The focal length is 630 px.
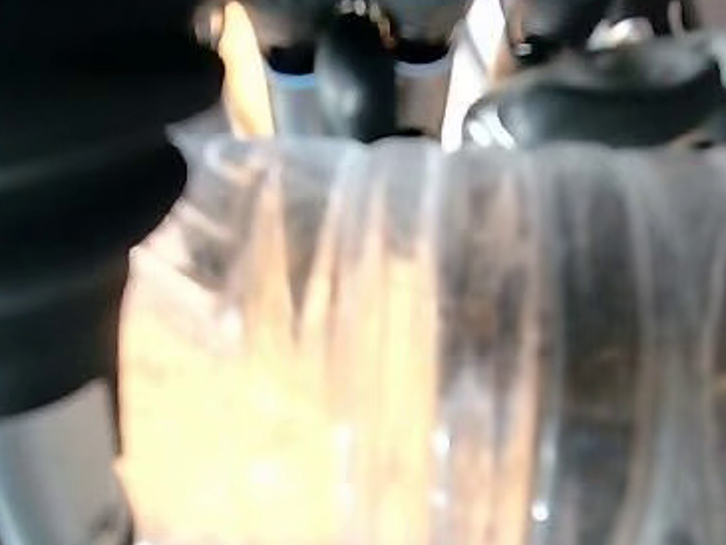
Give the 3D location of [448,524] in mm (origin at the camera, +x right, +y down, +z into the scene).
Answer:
(12, 36, 86)

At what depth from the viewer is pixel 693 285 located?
0.086 meters

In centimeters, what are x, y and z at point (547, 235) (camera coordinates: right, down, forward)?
(2.5, -0.5, 8.8)

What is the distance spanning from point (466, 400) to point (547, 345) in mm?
12

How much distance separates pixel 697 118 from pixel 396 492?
80mm

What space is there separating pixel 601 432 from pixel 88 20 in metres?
0.072

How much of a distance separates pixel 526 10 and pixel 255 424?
0.067 meters

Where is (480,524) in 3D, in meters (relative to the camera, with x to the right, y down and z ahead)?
(0.017, 0.035, 0.086)

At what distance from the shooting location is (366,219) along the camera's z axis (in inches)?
3.50

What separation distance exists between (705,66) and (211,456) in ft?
0.335

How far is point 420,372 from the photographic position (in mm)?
81

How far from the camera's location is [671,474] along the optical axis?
82 millimetres

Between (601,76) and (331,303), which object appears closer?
(331,303)

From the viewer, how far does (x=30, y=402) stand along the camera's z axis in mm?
66

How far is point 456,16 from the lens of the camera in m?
0.105

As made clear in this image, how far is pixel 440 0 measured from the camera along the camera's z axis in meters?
0.083

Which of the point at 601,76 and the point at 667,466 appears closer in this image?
the point at 667,466

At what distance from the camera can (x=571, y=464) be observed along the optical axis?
3.24 inches

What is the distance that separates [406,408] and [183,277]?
0.035 meters

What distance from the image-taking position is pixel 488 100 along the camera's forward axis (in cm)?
12.2
